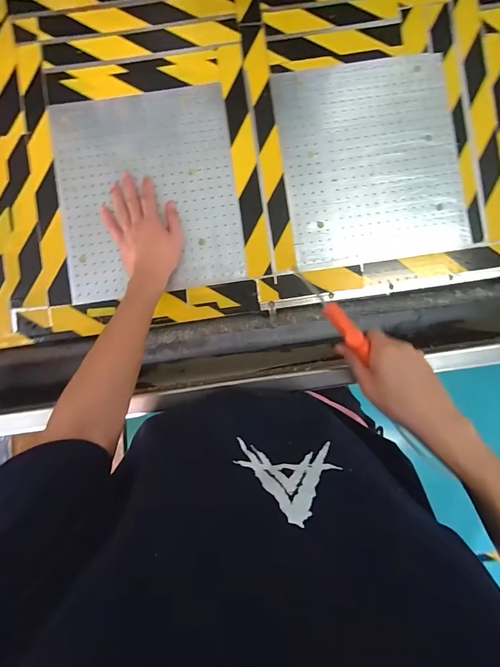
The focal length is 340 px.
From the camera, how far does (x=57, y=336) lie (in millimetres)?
570

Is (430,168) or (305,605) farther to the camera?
(430,168)

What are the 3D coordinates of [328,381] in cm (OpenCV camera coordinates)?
(11.6, 6.3, 53.3)

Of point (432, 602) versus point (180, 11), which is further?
point (180, 11)

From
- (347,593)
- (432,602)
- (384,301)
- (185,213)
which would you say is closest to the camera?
(432,602)

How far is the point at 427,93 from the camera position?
524mm

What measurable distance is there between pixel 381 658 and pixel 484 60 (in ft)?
2.798

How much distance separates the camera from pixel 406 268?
22.10 inches

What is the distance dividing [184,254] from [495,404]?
1.757 meters

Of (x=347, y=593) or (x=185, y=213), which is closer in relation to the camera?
(x=347, y=593)

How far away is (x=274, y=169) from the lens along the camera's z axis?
532mm

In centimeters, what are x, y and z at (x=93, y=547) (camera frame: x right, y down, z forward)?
(-12.7, 16.7, 30.3)

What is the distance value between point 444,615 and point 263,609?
211 millimetres

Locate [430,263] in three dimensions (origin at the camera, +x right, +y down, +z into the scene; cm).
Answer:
(29.7, -12.2, 56.2)

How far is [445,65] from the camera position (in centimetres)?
52.0

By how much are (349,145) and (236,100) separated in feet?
0.659

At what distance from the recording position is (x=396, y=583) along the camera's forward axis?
0.457 metres

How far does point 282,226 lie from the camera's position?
1.787 ft

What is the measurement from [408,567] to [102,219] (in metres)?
0.630

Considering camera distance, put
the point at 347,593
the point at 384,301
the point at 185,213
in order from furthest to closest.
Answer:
1. the point at 384,301
2. the point at 185,213
3. the point at 347,593

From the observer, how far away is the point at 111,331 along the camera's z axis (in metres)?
0.451

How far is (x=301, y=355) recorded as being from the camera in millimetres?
752

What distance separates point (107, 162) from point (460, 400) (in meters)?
1.960
